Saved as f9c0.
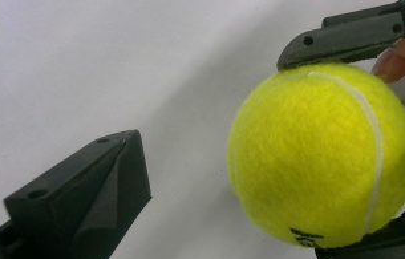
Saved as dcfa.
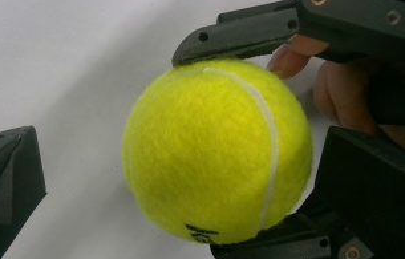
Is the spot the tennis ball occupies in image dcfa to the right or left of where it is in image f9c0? left
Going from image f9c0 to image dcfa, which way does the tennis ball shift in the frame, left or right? left
